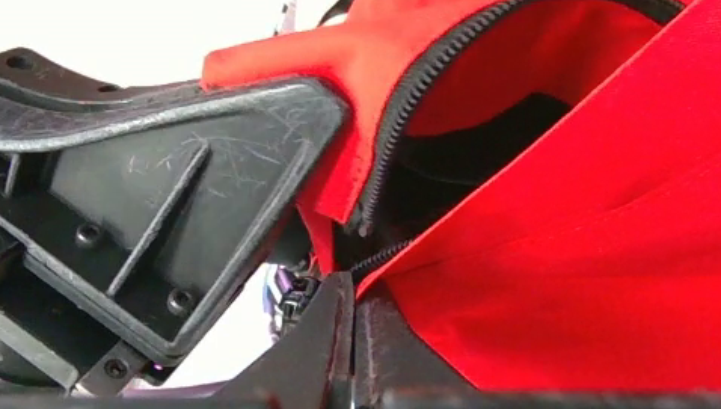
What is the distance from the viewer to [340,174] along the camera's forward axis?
0.491 feet

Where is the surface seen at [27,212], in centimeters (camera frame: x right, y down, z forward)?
(-8.6, 0.2, 16.9)

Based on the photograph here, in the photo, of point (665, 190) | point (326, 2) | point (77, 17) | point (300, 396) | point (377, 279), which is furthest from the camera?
point (77, 17)

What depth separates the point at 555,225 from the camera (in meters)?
0.160

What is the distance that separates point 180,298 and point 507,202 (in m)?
0.087

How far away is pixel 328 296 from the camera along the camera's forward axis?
12.6 centimetres

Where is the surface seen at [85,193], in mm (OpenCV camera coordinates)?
(-72, -3, 171)

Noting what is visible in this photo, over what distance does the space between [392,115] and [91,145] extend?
78 millimetres

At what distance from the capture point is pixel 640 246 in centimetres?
16.7

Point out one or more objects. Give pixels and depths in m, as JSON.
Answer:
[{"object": "zip teeth", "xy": [444, 53], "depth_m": 0.137}]

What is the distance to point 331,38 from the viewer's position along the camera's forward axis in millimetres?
147

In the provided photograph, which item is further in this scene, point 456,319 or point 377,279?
point 456,319

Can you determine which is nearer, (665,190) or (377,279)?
(377,279)

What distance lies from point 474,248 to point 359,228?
0.092 ft

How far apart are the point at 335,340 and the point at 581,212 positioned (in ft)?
0.275

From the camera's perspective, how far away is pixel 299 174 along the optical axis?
147mm

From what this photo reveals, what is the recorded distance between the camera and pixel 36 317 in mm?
170

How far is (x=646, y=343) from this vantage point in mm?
179
